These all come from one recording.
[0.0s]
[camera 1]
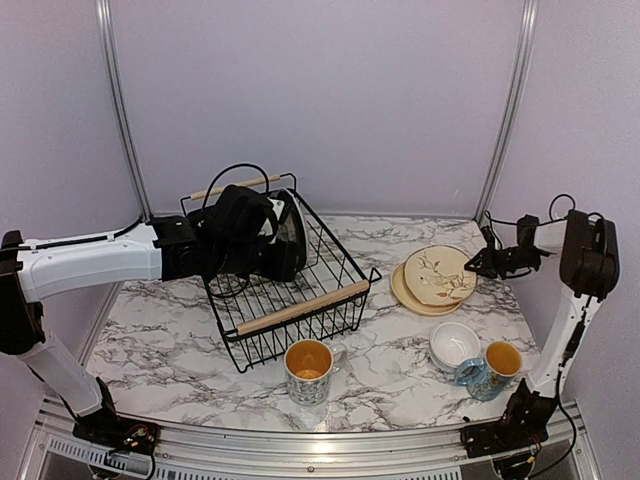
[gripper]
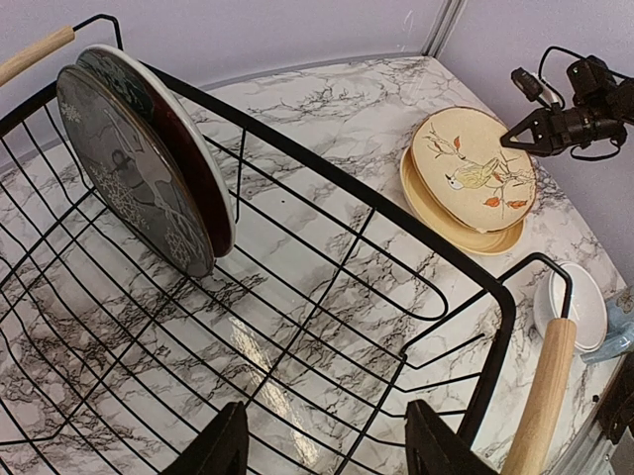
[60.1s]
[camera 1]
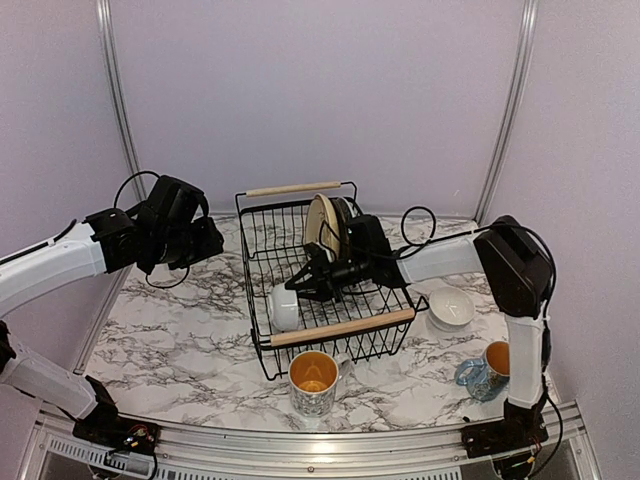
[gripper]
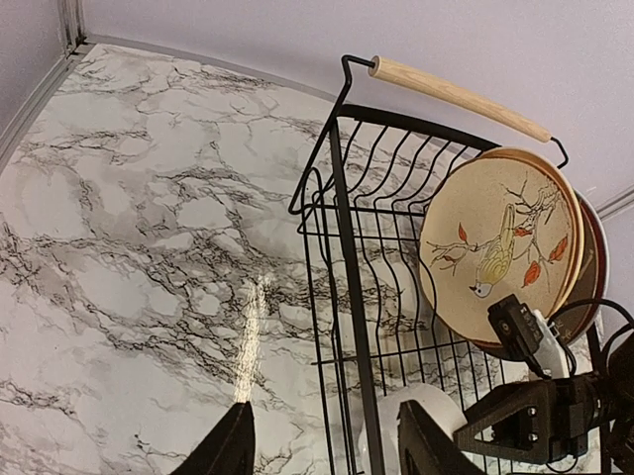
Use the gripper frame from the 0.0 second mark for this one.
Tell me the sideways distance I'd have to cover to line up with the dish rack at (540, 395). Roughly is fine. 10 centimeters to the right.
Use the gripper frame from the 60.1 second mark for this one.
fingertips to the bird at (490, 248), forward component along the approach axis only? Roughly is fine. Around 22 centimeters.
